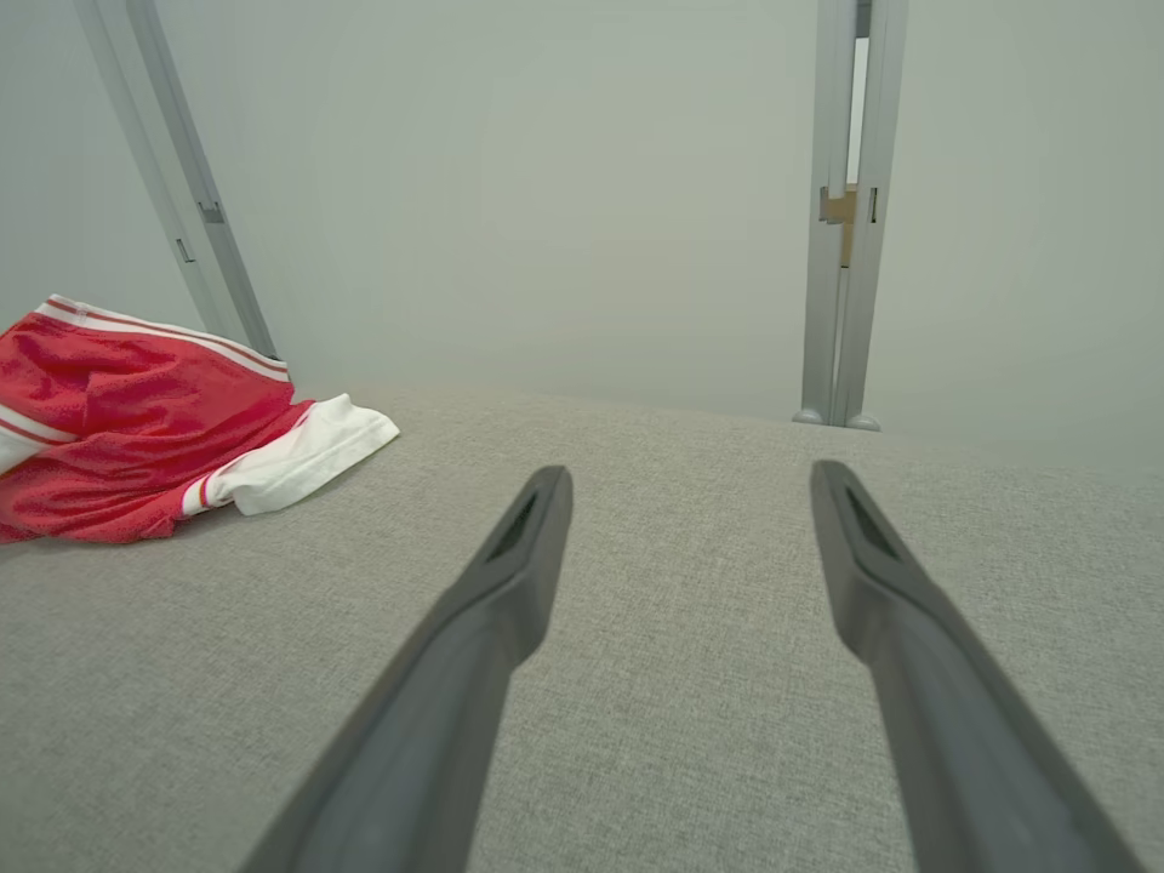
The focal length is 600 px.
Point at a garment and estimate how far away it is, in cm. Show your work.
Pixel: (124, 426)
Edge pixels: (120, 543), (175, 327)
Size in pixels = sqrt((175 - 120)**2 + (543 - 327)**2) = 223 px
Real size ~ 14.3 cm
Distance from the camera = focal length * real size / size in pixels = 600 * 14.3 / 223 = 38.5 cm
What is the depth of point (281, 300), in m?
1.031
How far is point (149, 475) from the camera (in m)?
0.370
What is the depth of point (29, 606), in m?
0.316
